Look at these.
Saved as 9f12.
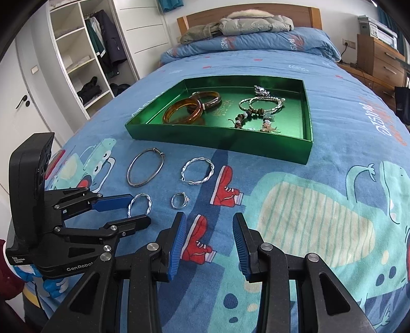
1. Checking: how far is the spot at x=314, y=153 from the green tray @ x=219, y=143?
about 12.4 centimeters
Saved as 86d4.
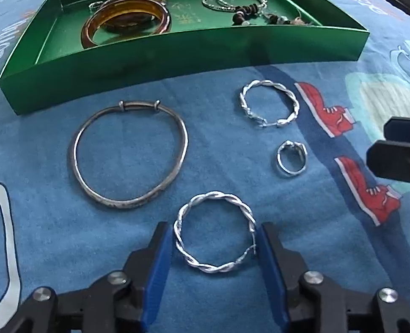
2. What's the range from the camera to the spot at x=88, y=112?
about 15.7 centimeters
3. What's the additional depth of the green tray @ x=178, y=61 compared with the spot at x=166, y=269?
about 6.3 centimeters
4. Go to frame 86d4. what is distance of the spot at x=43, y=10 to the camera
about 20.1 centimeters
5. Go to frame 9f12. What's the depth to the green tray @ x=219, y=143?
about 20.1 centimeters
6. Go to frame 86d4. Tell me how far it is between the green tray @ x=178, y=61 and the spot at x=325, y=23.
about 18.0 centimeters
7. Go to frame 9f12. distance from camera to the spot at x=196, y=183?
about 17.8 centimeters
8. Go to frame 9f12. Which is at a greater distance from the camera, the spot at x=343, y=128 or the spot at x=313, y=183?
the spot at x=343, y=128
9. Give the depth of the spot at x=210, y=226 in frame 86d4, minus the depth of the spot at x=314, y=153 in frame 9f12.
-4.4 centimeters
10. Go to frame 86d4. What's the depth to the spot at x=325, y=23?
about 22.7 centimeters
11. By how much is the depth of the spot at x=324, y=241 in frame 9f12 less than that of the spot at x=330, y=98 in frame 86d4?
6.8 centimeters
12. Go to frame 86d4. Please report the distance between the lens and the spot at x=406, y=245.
about 11.3 centimeters
